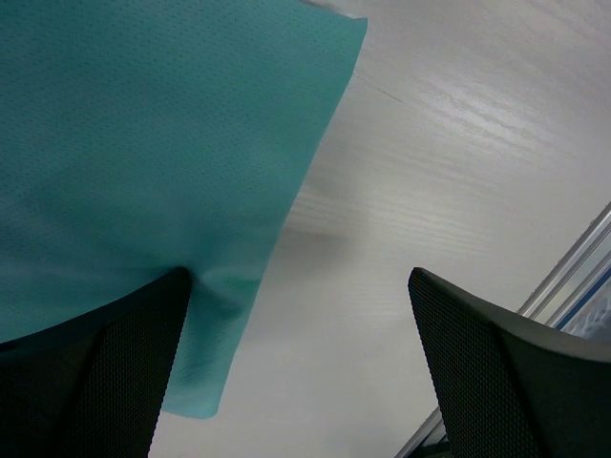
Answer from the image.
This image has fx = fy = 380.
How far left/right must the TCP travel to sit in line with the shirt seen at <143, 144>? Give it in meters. My estimate is 0.043 meters to the left.
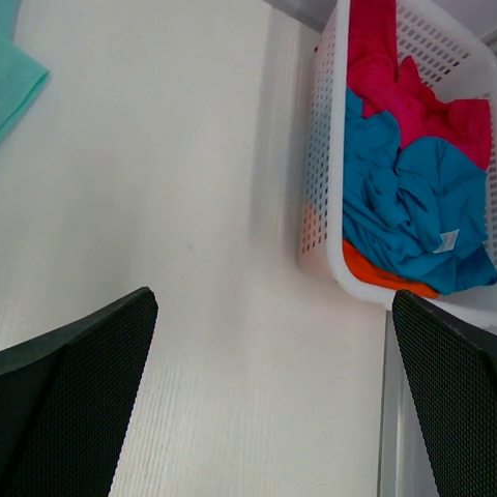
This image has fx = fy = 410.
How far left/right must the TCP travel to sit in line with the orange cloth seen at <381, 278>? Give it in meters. My estimate is 0.097 meters to the right.
